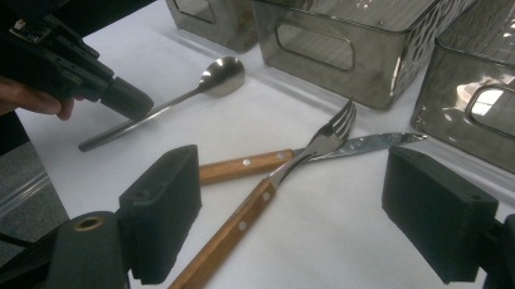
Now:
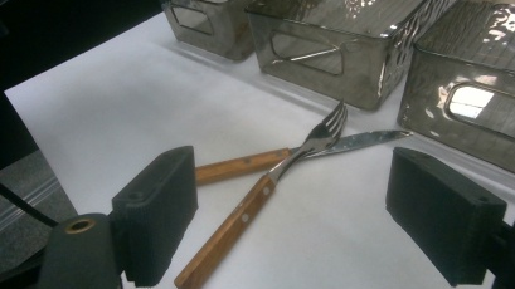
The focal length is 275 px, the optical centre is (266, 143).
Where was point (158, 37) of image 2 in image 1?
[157, 23]
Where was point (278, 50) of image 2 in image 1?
[284, 42]
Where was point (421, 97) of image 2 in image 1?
[437, 97]
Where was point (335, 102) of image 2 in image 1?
[343, 100]
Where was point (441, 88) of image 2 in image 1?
[460, 88]
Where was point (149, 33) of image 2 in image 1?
[148, 19]
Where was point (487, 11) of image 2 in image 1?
[512, 3]
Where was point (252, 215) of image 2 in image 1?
[250, 222]
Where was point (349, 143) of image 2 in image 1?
[357, 146]
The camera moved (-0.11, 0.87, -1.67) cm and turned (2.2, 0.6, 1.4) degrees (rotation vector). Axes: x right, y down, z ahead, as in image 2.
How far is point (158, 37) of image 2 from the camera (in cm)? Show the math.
Match in image 1: (157, 23)
Lens distortion: small
With the camera's turn undone = (157, 23) rotated by (-2.2, -0.6, -1.4) degrees = (153, 38)
Parallax in x = 153 - 158 = -5 px, too small to triangulate
Depth: about 44.8 cm
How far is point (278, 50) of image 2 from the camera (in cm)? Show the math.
Match in image 1: (284, 42)
Lens distortion: small
With the camera's turn undone = (284, 42) rotated by (-2.2, -0.6, -1.4) degrees = (279, 54)
Parallax in y = 54 - 50 = 4 px, too small to triangulate
Depth: about 28.6 cm
